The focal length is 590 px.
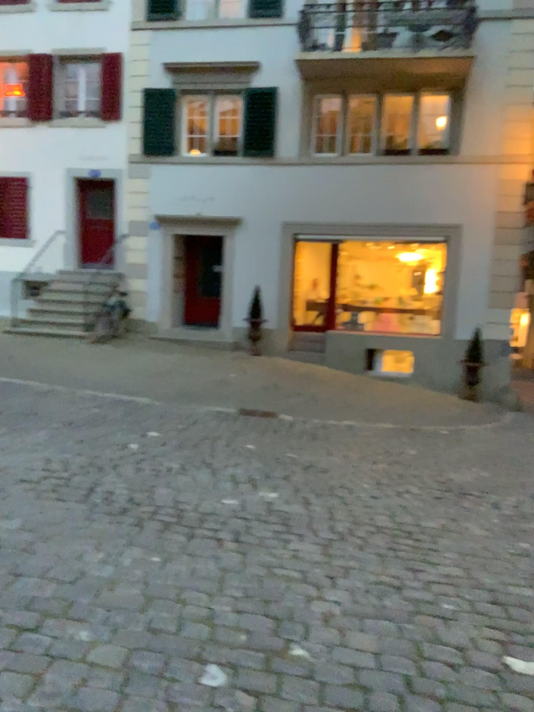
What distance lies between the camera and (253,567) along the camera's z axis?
292 centimetres

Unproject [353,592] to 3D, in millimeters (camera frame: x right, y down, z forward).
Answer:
(410, 1147, 2787)

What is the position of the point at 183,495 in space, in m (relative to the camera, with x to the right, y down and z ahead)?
(-0.54, 0.97, 3.90)

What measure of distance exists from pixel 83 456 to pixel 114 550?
1699 mm

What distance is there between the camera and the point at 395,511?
13.3 feet

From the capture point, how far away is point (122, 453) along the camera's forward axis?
470 cm

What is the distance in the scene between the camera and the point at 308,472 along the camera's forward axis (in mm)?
4785

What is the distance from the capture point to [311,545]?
10.8 feet

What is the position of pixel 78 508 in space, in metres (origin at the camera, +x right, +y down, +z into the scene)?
(-1.08, 0.92, 3.41)

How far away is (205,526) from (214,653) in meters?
1.23

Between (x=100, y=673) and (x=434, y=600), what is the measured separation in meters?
1.58

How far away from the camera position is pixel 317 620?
8.20 ft

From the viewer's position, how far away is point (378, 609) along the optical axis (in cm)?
266

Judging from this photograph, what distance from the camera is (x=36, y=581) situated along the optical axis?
2537 millimetres

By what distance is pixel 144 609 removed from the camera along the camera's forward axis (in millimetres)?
2412
